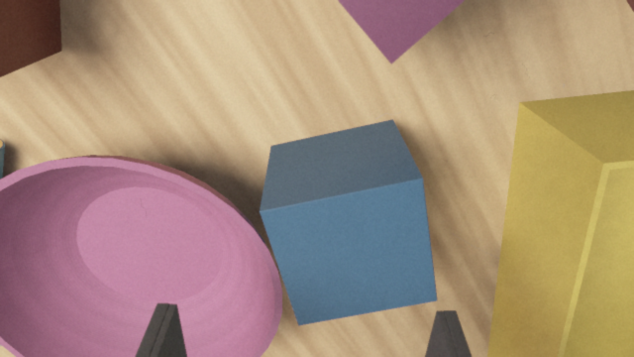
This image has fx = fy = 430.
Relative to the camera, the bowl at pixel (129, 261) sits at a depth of 19 cm.
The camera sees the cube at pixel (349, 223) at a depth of 13 cm.
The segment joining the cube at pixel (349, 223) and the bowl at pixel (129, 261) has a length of 12 cm.
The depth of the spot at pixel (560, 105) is 16 cm.
